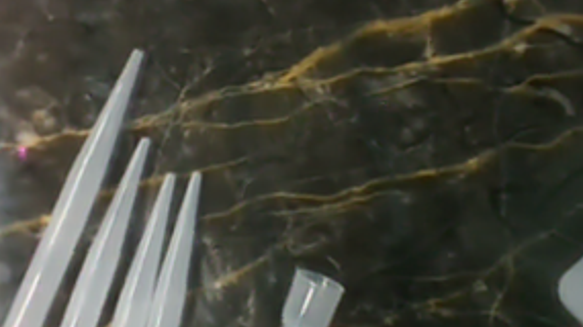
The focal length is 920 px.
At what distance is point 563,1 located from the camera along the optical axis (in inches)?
10.86

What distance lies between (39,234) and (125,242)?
27mm

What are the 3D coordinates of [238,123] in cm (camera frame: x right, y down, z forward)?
(-1.6, -1.2, 28.1)

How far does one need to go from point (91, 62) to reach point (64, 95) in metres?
0.013

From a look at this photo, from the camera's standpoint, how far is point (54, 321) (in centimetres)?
28.5

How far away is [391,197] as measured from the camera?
28.1cm

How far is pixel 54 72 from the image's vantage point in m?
0.282

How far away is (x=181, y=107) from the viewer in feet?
0.923

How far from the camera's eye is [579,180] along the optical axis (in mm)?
279

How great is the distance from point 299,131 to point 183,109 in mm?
36

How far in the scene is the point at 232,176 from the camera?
0.282 m

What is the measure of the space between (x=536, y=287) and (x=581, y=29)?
3.10 inches

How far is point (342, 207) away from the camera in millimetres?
281

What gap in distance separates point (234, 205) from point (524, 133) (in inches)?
3.57

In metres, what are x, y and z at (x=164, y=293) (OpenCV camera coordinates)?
(-0.039, 0.040, 0.284)

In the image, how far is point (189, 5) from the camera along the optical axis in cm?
28.0

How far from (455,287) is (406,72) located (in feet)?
0.220

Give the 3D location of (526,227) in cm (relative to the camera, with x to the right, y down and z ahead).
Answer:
(7.1, 2.0, 28.0)
